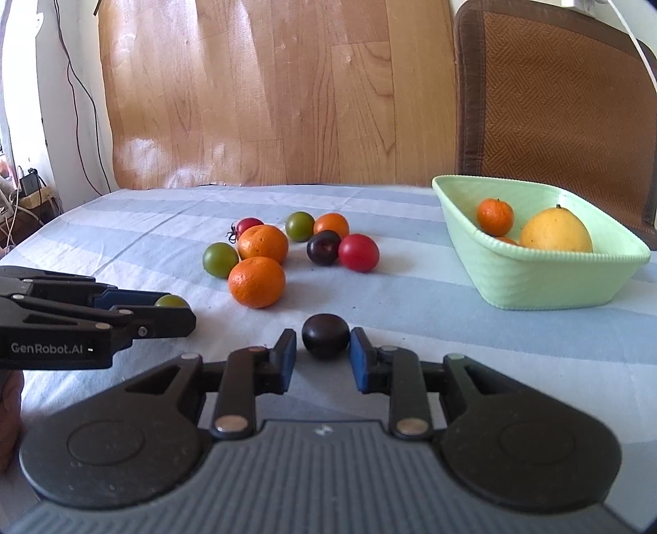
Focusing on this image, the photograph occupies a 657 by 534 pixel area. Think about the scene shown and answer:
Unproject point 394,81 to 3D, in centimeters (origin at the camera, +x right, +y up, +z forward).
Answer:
(10.4, 25.7, 36.9)

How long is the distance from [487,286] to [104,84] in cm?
88.5

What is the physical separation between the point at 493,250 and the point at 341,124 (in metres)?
0.353

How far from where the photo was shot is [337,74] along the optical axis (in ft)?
1.285

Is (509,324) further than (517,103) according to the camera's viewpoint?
No

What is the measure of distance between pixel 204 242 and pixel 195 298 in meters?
0.099

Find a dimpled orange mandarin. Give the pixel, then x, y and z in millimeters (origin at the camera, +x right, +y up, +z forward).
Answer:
(257, 281), at (-40, -11, 193)

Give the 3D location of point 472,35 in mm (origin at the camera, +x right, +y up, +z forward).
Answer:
(194, 292, 273)

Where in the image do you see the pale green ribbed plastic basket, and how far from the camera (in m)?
(546, 279), 0.150 m

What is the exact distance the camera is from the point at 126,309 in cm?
13.5

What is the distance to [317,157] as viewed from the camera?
0.472 meters

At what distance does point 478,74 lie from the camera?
1.001ft

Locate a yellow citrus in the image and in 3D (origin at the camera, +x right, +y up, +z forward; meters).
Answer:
[556,229], at (0.164, 0.024, 0.167)

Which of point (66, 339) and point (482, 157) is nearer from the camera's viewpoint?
point (66, 339)

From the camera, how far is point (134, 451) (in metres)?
0.041

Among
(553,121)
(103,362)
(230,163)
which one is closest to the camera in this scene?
(103,362)

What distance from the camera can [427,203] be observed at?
37.9 cm

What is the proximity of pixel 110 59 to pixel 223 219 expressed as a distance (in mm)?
604

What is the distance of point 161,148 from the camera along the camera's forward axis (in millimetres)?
565

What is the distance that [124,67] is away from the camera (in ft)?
1.597
